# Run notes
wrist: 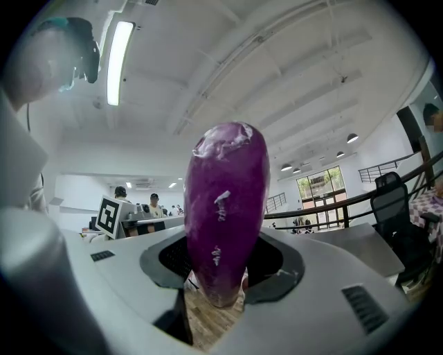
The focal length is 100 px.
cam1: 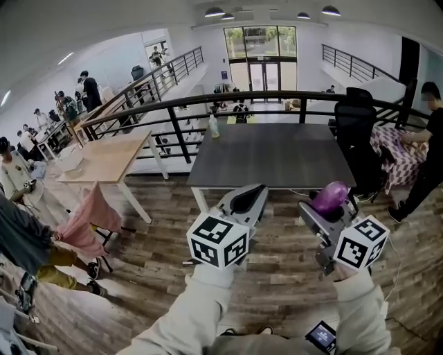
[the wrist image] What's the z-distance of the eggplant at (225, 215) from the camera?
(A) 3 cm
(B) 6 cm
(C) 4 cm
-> B
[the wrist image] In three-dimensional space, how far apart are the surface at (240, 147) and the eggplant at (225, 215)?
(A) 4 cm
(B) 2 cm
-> A
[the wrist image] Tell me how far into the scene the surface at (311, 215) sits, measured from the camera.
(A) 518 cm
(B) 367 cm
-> A
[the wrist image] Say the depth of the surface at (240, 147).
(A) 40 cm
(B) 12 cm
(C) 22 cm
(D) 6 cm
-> D
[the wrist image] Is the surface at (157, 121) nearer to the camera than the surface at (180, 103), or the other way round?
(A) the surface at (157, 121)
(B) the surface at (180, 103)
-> B
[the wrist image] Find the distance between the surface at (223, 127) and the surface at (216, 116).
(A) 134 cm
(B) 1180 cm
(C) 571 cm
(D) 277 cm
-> D
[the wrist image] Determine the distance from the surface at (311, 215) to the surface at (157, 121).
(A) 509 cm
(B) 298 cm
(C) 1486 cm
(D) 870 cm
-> D
